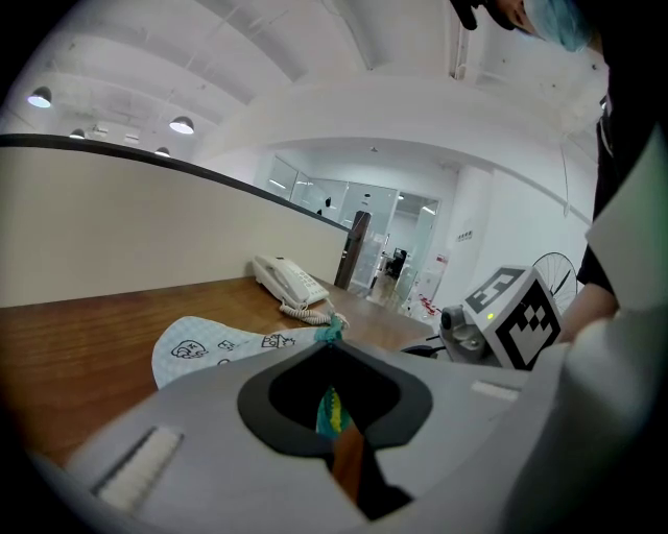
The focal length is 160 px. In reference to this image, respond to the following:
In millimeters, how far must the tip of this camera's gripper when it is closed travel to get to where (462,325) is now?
117

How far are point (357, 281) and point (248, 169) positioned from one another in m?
3.43

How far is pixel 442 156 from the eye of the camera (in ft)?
4.49

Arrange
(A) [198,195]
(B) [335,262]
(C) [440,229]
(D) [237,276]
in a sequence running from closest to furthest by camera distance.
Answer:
(A) [198,195] < (D) [237,276] < (B) [335,262] < (C) [440,229]

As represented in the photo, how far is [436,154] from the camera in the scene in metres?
1.38

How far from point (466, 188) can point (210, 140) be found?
611.3 cm

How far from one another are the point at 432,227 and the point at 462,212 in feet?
3.17

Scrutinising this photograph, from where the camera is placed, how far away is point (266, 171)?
302.3 cm

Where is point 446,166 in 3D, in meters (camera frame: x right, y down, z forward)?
(2.535, -2.162, 2.646)

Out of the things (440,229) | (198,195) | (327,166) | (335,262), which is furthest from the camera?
(327,166)

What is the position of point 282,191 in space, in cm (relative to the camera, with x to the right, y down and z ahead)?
(-121.0, -187.0, 368.7)

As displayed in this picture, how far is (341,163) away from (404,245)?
266.6 cm

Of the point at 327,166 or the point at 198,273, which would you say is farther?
the point at 327,166

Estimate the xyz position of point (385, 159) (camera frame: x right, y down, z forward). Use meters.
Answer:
(1.303, -2.494, 3.176)

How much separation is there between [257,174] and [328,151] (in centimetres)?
207.8

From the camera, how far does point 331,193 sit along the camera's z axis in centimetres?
398.4

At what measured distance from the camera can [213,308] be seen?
10.84 inches

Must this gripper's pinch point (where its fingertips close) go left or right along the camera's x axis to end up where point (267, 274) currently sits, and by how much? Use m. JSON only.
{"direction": "left", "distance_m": 0.177}

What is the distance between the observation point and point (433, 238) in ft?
9.53

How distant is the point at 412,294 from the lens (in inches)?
102.02

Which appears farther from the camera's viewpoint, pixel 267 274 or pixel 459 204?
pixel 459 204

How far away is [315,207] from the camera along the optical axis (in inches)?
165.50

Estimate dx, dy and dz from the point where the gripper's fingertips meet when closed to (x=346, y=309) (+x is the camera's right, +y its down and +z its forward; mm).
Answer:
(40, 81, 355)

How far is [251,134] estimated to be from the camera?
2.49 metres

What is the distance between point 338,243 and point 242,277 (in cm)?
71.4

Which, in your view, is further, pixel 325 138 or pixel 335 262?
pixel 325 138

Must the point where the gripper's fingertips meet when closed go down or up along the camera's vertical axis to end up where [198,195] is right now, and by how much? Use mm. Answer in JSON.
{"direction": "up", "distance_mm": 208}
